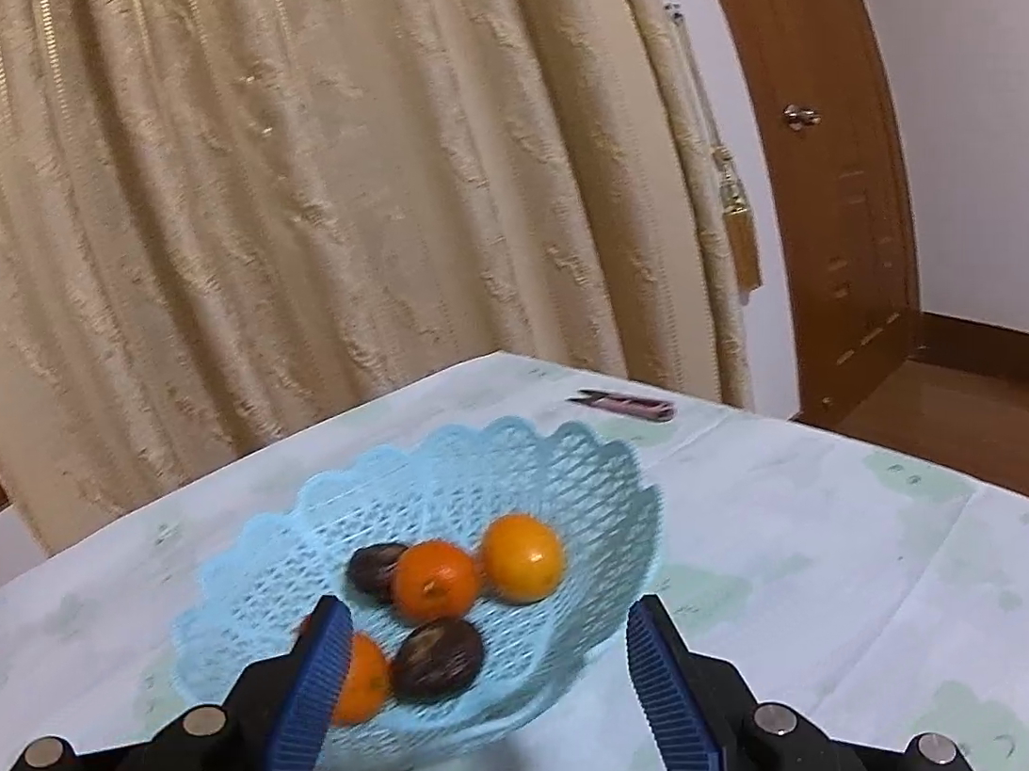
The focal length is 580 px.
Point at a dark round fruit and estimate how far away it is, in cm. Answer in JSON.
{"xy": [441, 659], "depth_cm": 21.1}
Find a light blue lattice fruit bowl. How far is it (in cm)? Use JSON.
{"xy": [445, 489], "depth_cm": 32.5}
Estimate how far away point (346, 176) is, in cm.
72.3
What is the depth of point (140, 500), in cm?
66.0
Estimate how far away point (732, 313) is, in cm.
94.5
